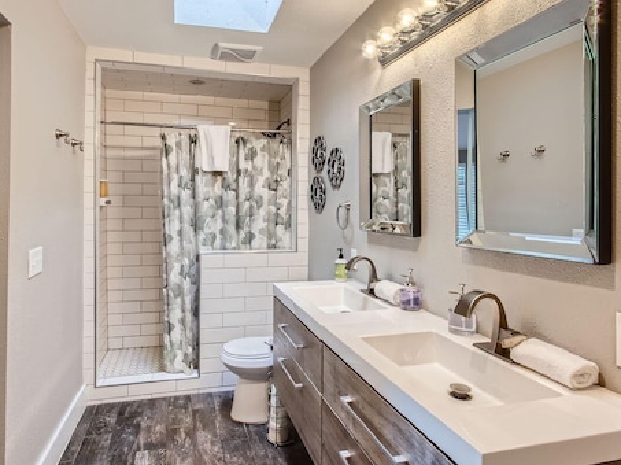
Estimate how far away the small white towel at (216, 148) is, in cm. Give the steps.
Edges: (213, 125), (213, 172)
Actual size ≈ 35.6 cm
Size in pixels = 172 − 125 = 47 px
Focal length ≈ 400 px
Depth = focal length × actual size / size in pixels = 400 × 35.6 / 47 = 303.0 cm
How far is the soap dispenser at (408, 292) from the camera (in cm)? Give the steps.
Edges: (408, 268), (410, 310)
Actual size ≈ 17.7 cm
Size in pixels = √((410 − 408)² + (310 − 268)²) = 42 px
Depth = focal length × actual size / size in pixels = 400 × 17.7 / 42 = 168.6 cm
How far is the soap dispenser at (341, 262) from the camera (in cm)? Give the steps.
Edges: (341, 248), (341, 280)
Actual size ≈ 19.3 cm
Size in pixels = 280 − 248 = 32 px
Depth = focal length × actual size / size in pixels = 400 × 19.3 / 32 = 241.2 cm
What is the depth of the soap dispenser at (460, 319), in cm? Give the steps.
Edges: (462, 283), (462, 335)
Actual size ≈ 17.6 cm
Size in pixels = 335 − 283 = 52 px
Depth = focal length × actual size / size in pixels = 400 × 17.6 / 52 = 135.4 cm
